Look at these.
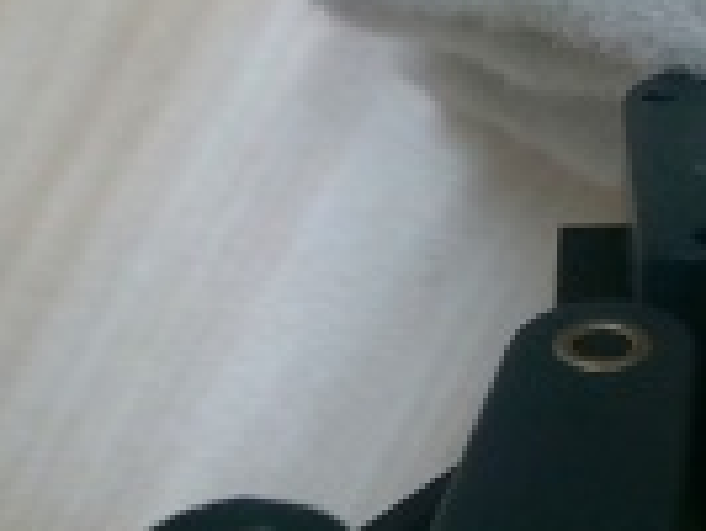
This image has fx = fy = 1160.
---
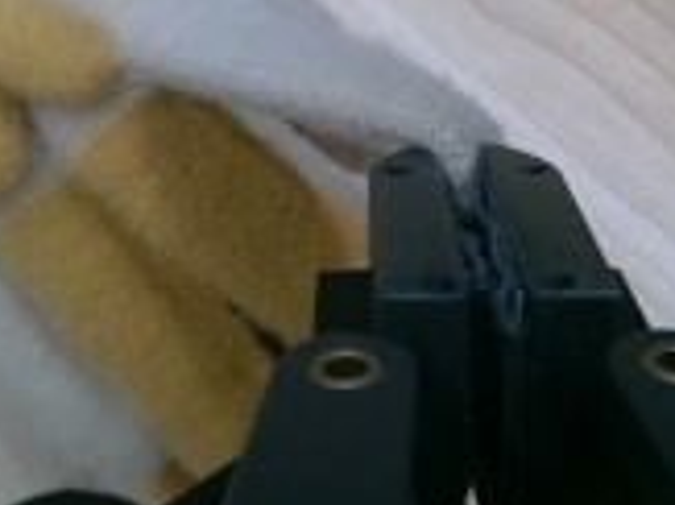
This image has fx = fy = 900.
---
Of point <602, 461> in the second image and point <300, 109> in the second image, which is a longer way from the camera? Point <300, 109> in the second image
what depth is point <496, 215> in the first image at 17.5 centimetres
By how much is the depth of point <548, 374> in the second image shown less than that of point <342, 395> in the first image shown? 10.0 centimetres
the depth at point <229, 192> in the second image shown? 15.2 centimetres
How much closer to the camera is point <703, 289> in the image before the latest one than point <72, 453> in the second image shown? 9.8 centimetres
